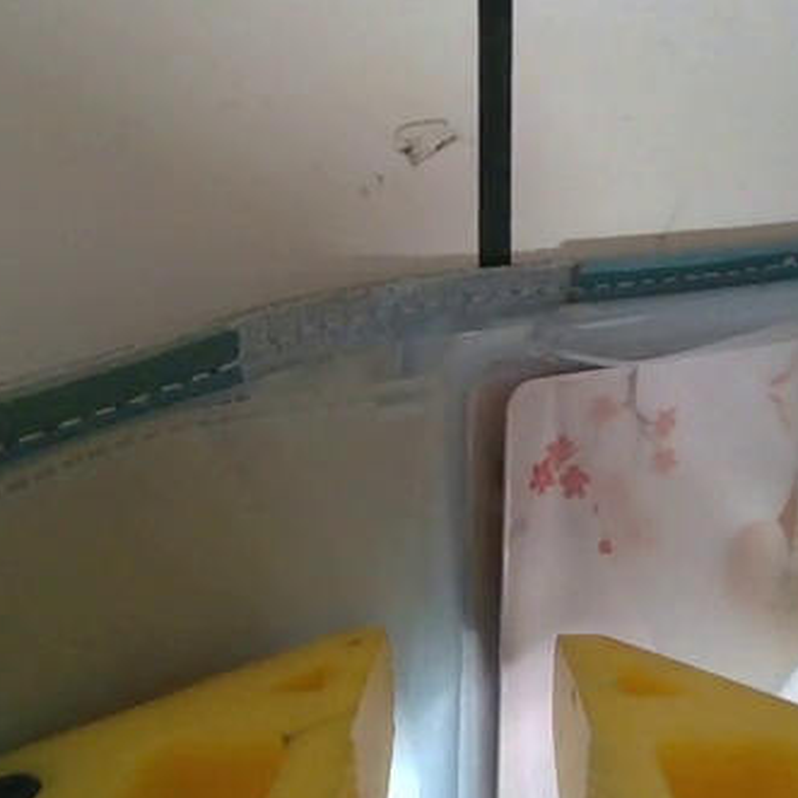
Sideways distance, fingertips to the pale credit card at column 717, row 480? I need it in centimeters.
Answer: 2.9cm to the right
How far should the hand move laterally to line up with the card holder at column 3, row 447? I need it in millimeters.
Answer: 40mm to the left
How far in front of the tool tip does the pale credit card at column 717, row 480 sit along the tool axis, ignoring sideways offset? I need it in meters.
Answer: 0.026m
